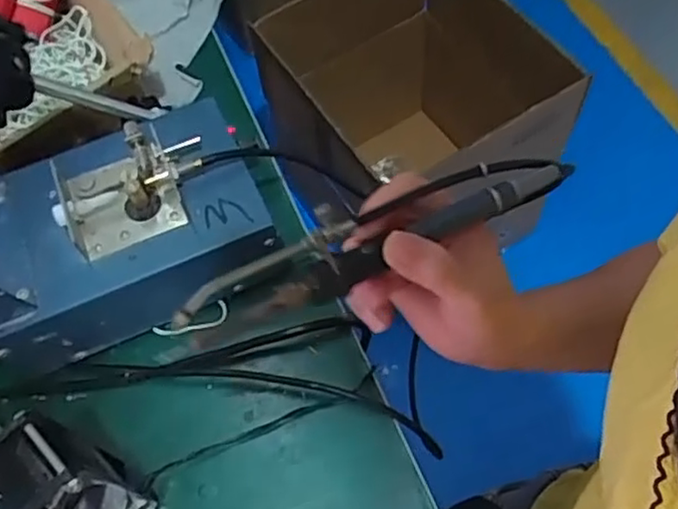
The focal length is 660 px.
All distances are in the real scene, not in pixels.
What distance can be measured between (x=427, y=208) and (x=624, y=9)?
124.3 centimetres

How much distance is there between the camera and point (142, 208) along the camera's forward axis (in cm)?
39.3

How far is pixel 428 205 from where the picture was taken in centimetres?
31.5

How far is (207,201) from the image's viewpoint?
1.313ft

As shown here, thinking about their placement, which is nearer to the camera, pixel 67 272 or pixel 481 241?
pixel 481 241

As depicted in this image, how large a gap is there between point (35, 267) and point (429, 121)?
3.890ft

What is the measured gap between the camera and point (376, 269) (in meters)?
0.304

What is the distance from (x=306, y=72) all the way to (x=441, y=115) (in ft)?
1.464

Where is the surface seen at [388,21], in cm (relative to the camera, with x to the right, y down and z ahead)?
(9.2, -43.3, 123.1)

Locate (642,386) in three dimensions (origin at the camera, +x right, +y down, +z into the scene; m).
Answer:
(0.140, 0.061, 0.307)

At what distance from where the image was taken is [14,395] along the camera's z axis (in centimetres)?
42.0

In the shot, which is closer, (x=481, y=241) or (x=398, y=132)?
(x=481, y=241)

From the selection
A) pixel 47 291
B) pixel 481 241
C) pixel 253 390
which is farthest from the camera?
pixel 253 390

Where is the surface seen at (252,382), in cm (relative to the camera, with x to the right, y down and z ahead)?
(-5.5, 8.1, 41.8)

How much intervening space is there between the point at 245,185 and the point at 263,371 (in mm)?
118

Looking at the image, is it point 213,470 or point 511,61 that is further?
point 511,61

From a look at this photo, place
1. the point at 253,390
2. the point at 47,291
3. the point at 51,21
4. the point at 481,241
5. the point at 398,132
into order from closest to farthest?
the point at 481,241
the point at 47,291
the point at 253,390
the point at 51,21
the point at 398,132

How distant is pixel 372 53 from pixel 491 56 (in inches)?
15.40

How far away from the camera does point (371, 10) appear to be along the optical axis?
1.174 metres

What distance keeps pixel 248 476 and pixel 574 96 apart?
2.491 feet

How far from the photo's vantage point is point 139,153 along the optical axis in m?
0.397

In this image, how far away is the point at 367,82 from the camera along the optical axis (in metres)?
1.350

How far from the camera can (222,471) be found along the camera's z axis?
1.300 ft
